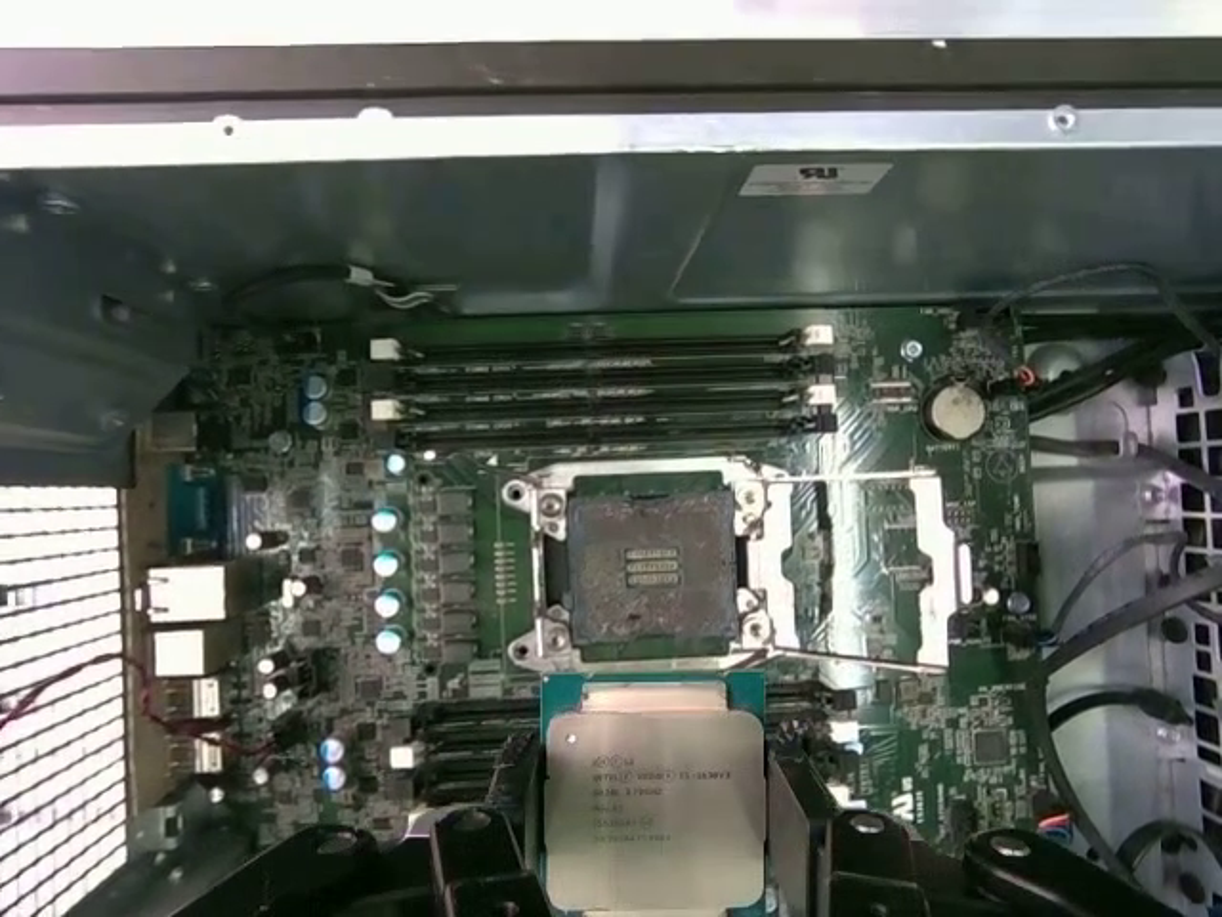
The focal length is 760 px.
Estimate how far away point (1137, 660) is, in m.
0.293
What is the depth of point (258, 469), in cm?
26.5
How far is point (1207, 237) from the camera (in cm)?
21.1
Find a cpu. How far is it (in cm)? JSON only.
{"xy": [653, 805], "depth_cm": 14.6}
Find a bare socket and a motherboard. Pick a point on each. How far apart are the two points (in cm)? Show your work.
Bare socket: at (650, 570), depth ≈ 26.8 cm
Motherboard: at (346, 480), depth ≈ 26.6 cm
Difference in the image plane ≈ 11.2 cm
Depth difference = 26.8 − 26.6 = 0.2 cm
Straight-line distance = √(difference in the image plane² + depth difference²) = √(11.2² + 0.2²) = 11.2 cm
